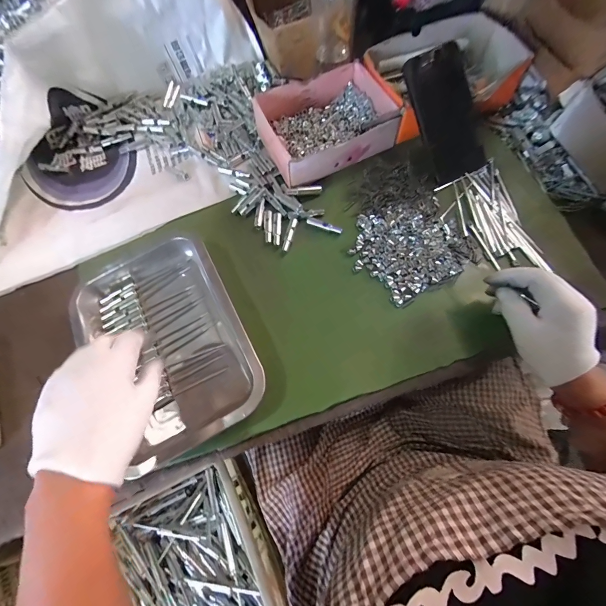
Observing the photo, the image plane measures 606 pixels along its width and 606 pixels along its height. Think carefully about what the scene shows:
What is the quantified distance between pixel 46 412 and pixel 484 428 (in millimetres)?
521

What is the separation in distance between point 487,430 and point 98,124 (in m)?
0.802

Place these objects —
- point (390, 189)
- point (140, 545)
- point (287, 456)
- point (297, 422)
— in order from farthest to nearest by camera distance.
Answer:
point (140, 545), point (287, 456), point (390, 189), point (297, 422)

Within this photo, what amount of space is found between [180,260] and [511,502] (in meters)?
0.425

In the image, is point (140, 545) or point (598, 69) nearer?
point (598, 69)

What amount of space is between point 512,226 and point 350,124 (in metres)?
0.270

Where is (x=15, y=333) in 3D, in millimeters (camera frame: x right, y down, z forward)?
(-402, 43, 409)

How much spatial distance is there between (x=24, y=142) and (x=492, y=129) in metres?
0.676

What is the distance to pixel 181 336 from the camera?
382 millimetres

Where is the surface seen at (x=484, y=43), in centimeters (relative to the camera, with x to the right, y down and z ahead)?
(27.0, -38.7, 43.5)

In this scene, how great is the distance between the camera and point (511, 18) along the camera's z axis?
1.507ft

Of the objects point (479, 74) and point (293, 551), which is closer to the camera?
point (293, 551)

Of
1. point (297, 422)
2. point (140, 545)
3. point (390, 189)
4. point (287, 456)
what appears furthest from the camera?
point (140, 545)

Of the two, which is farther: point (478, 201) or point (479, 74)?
point (479, 74)

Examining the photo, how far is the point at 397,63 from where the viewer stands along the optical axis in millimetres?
417

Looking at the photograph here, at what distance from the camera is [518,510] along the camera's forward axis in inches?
7.83

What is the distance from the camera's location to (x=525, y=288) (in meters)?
0.291

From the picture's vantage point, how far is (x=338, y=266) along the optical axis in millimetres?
395

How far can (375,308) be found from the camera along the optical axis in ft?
1.237

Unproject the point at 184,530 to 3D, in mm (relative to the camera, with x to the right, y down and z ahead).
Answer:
(-249, 478, 614)

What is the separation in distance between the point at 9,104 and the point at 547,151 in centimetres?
72.9

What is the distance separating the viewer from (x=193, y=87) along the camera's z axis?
51.5cm

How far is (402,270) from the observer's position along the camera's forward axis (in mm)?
376
